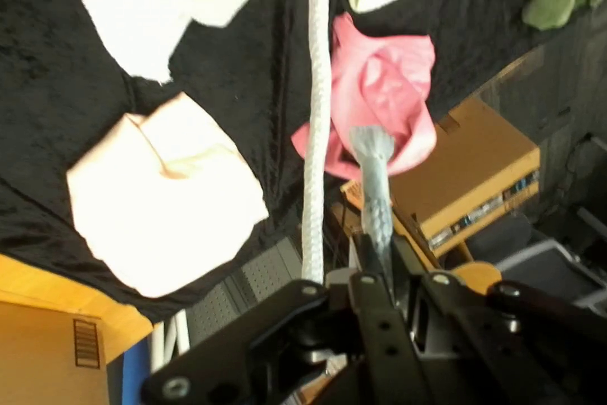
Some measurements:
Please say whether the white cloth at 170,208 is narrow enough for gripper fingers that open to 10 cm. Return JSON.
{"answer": false}
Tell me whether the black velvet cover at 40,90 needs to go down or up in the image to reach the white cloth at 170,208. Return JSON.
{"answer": "down"}
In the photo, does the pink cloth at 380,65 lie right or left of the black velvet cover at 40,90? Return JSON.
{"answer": "right"}
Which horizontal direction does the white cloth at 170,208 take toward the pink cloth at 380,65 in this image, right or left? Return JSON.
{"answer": "right"}
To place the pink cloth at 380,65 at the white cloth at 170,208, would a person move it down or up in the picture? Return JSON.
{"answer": "down"}
